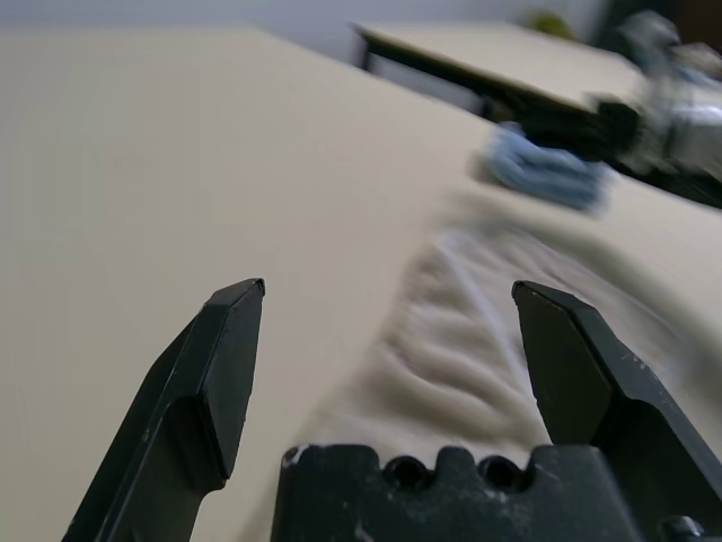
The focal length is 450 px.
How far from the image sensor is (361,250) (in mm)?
402

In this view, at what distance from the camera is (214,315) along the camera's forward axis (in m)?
0.099

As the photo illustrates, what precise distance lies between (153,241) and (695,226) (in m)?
0.634

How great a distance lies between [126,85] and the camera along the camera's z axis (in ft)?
1.980

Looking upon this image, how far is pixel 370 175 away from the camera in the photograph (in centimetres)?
51.9

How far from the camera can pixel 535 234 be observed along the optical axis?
0.481 m

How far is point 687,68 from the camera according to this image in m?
0.410

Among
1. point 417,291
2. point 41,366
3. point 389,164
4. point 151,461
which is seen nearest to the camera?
point 151,461

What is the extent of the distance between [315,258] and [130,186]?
192mm

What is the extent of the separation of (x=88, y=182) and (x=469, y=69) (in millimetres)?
1305

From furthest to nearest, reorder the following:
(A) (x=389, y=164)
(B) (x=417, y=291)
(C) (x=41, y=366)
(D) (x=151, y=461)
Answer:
(A) (x=389, y=164)
(B) (x=417, y=291)
(C) (x=41, y=366)
(D) (x=151, y=461)

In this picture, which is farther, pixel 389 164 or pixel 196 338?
pixel 389 164

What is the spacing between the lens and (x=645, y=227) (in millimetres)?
543

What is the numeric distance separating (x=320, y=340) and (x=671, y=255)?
0.425 metres

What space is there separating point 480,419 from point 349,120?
48.5 centimetres

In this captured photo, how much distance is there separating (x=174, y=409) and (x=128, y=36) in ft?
2.956

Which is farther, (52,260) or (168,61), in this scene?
(168,61)

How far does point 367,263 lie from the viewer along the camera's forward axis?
0.386m

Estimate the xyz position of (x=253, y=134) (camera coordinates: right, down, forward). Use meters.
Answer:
(-0.133, -0.171, 0.549)

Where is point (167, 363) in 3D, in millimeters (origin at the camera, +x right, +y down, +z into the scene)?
(-37, 17, 86)

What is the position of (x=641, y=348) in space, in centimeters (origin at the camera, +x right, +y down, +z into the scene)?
(23.1, 6.1, 36.7)

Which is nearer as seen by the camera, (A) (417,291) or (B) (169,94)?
(A) (417,291)

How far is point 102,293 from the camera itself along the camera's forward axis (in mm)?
311
